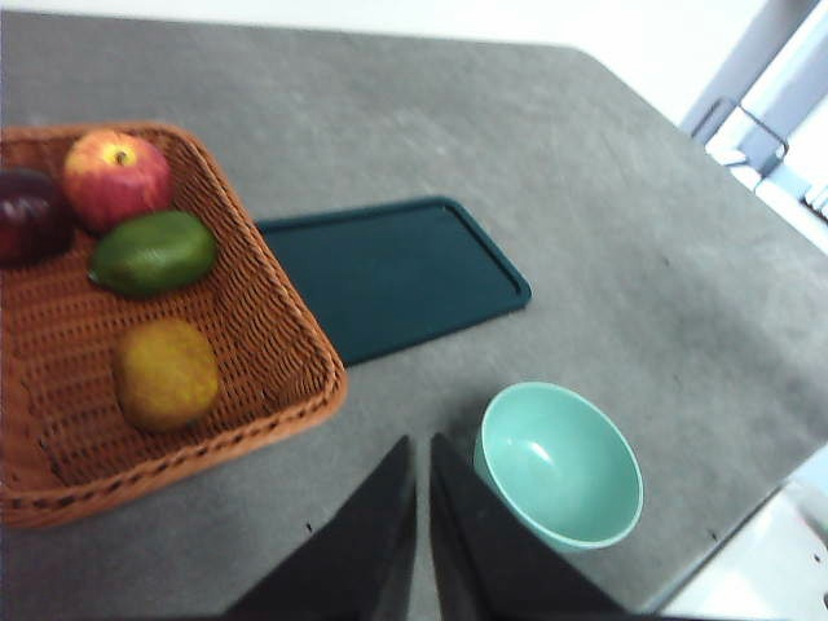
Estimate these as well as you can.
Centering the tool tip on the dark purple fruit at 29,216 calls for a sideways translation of 25.1 centimetres to the left.
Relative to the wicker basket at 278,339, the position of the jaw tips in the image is lower.
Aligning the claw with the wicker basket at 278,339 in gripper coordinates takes 9.9 centimetres to the left and 8.6 centimetres down.
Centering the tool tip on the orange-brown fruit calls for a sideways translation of 14.8 centimetres to the left.
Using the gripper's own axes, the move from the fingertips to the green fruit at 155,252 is 17.9 centimetres to the left, 3.0 centimetres down and 27.6 centimetres forward.
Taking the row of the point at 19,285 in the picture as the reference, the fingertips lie below it.
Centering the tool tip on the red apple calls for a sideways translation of 20.8 centimetres to the left.
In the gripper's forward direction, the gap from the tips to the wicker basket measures 26.0 centimetres.
